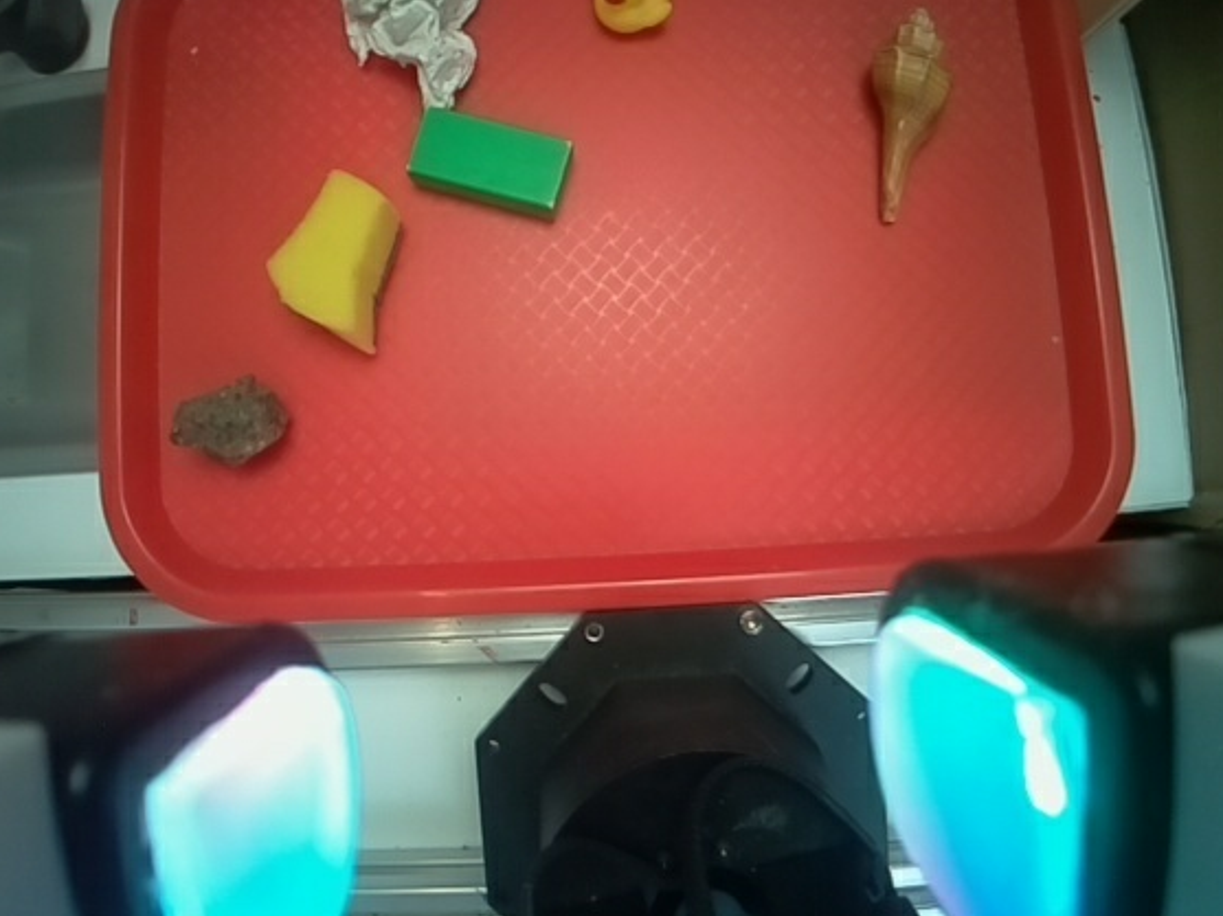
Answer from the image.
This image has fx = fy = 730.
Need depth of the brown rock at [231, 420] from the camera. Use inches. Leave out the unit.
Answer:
10.9
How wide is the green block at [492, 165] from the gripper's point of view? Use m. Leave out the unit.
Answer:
0.032
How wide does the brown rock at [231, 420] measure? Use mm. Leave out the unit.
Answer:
31
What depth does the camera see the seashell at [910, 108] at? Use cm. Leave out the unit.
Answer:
28.9
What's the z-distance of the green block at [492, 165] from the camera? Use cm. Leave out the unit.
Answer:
28.8
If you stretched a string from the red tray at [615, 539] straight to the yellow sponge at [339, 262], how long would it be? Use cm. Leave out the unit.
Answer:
15.1
